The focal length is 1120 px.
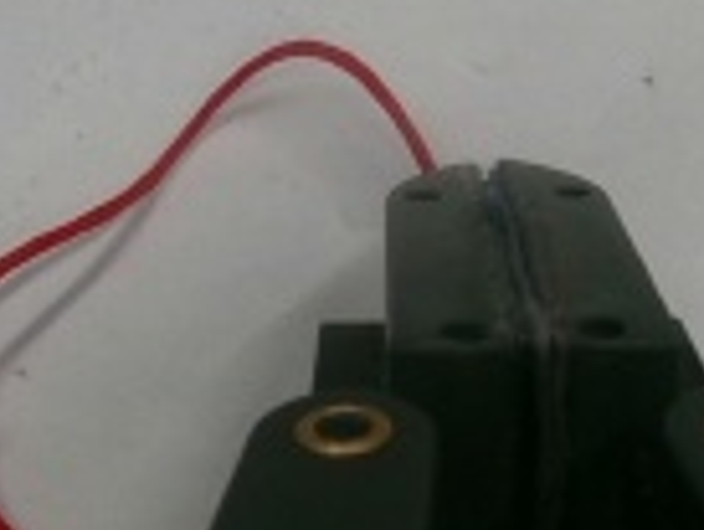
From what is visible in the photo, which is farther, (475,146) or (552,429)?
(475,146)

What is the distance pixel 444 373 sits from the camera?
8.3 centimetres

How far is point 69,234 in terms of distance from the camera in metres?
0.116

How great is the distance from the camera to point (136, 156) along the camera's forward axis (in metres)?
0.120

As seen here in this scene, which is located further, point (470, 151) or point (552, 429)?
point (470, 151)

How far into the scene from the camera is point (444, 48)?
0.408 ft

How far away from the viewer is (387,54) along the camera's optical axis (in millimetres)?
124

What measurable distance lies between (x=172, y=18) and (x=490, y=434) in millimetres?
68

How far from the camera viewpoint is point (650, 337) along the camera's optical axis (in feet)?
0.266

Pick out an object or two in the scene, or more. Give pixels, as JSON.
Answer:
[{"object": "thin red string", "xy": [110, 218]}]

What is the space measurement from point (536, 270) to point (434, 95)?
37 mm

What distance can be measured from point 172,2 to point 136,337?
1.63 inches

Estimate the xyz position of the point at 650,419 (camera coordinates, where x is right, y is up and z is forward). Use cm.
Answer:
(2.2, -1.1, 8.1)

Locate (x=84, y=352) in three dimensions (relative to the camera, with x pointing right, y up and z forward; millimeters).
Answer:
(-26, -9, 110)

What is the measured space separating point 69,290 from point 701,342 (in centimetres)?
6.2

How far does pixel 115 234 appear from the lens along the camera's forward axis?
11.6cm

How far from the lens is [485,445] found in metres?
0.084
